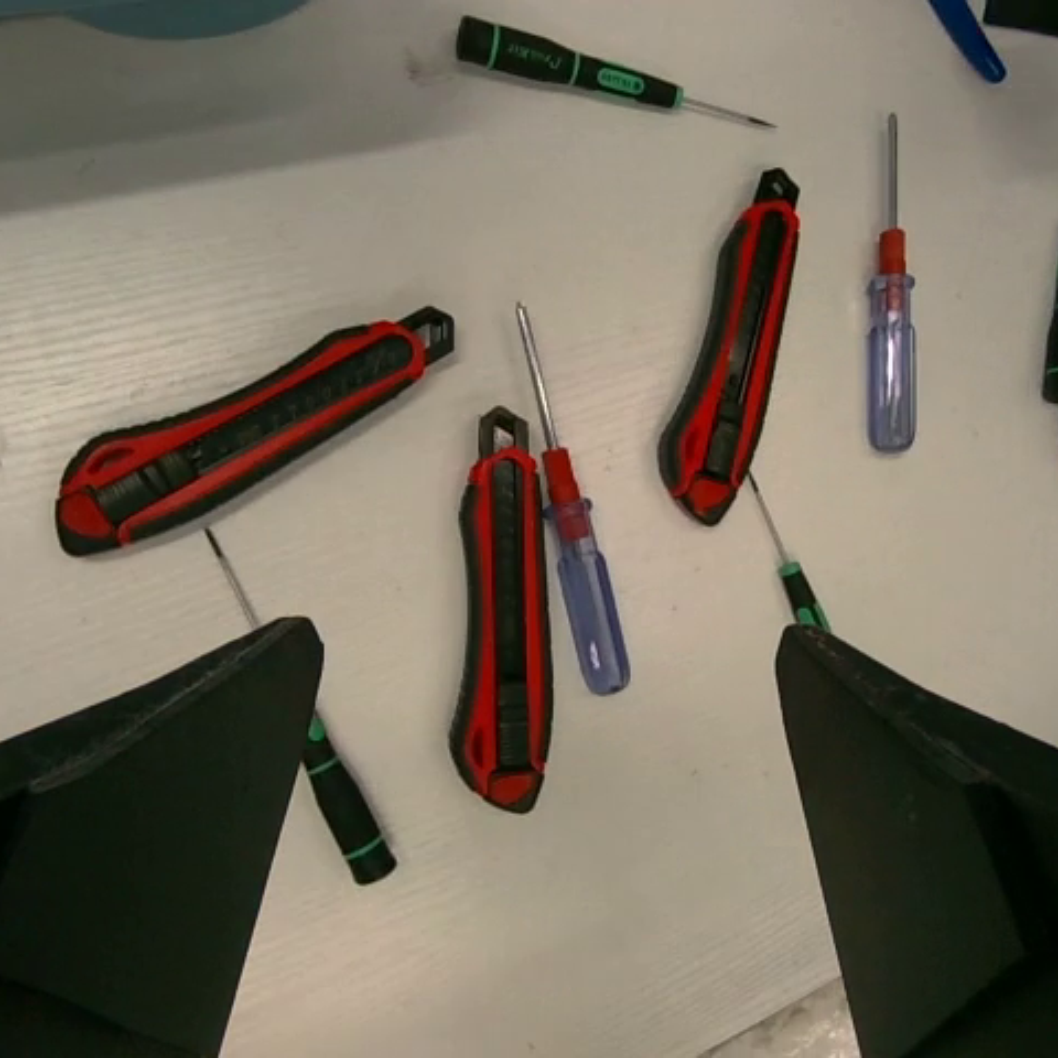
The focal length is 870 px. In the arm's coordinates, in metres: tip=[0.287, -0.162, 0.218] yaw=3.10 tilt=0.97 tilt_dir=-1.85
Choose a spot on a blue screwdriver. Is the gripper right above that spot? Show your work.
Blue screwdriver: pixel (585, 578)
Where the gripper would land: (402, 607)
Gap right in the picture ≈ 0.073 m
Gap up in the picture ≈ 0.011 m
Picture right, in the arm's axes = (cos(yaw), sin(yaw)) = (cos(3.10), sin(3.10)) = (-0.999, 0.042)
Picture up, in the arm's axes = (-sin(yaw), cos(yaw)) = (-0.042, -0.999)
Move = gap right * picture right + gap up * picture up = 0.073 * (-0.999, 0.042) + 0.011 * (-0.042, -0.999) = (-0.073, -0.008) m
New position = tip + move = (0.287, -0.162) + (-0.073, -0.008) = (0.214, -0.170) m
Distance to move = sqrt((-0.073)^2 + (-0.008)^2) = 0.073 m
Lined up (within 0.02 m)? 0.073 >= 0.02, so no
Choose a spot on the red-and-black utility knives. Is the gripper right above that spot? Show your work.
Red-and-black utility knives: pixel (236, 433)
Where the gripper would land: (402, 607)
Gap right in the picture ≈ -0.062 m
Gap up in the picture ≈ 0.062 m
Picture right, in the arm's axes = (cos(yaw), sin(yaw)) = (cos(3.10), sin(3.10)) = (-0.999, 0.042)
Picture up, in the arm's axes = (-sin(yaw), cos(yaw)) = (-0.042, -0.999)
Move = gap right * picture right + gap up * picture up = -0.062 * (-0.999, 0.042) + 0.062 * (-0.042, -0.999) = (0.059, -0.065) m
New position = tip + move = (0.287, -0.162) + (0.059, -0.065) = (0.346, -0.227) m
Distance to move = sqrt(0.059^2 + (-0.065)^2) = 0.088 m
Lined up (within 0.02 m)? 0.088 >= 0.02, so no
